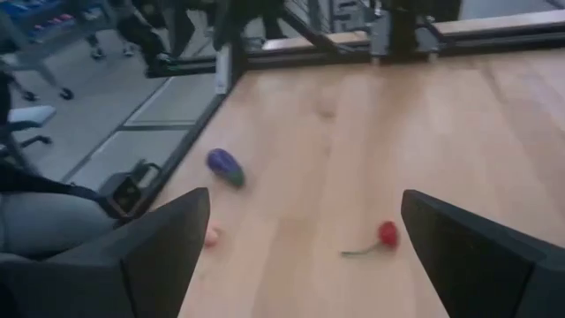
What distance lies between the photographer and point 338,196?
0.348 meters

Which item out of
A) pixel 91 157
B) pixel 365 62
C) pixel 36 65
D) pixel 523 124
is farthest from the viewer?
pixel 36 65

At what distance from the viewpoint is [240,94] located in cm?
60.6

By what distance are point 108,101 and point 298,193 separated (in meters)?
3.295

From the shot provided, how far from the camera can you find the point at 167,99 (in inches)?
107.50

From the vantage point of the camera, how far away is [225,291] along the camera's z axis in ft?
0.927

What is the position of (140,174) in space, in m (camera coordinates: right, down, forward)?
(-0.200, 0.024, 0.401)

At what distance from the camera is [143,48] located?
712mm

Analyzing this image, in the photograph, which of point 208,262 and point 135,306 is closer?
point 135,306

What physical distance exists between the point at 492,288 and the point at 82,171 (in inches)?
98.59

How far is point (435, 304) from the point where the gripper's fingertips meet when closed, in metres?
0.207

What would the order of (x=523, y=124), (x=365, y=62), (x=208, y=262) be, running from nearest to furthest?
(x=208, y=262)
(x=523, y=124)
(x=365, y=62)

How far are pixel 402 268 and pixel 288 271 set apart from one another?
0.360 feet

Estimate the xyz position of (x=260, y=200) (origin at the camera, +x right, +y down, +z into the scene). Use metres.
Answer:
(-0.027, 0.056, 0.366)

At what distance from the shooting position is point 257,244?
0.318 metres

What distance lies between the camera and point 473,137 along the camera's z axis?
37.8 centimetres

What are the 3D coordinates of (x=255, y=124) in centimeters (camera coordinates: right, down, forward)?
(-4.6, -5.7, 50.2)

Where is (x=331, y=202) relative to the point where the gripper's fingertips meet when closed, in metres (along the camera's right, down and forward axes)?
(0.049, 0.036, 0.234)

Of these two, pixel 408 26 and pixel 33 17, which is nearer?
pixel 408 26

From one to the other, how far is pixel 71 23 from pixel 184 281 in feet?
16.312

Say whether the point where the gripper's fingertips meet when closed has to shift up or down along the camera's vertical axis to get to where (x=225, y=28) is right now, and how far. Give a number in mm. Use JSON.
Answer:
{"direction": "up", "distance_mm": 155}

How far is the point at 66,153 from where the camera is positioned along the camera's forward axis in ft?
7.626

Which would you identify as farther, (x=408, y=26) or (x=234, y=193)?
(x=408, y=26)

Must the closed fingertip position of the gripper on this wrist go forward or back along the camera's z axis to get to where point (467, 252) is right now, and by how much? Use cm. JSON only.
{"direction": "back", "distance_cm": 3.6}

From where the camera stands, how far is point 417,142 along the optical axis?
0.392 meters

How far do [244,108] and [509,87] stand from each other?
450mm

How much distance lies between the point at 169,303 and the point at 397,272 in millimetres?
244
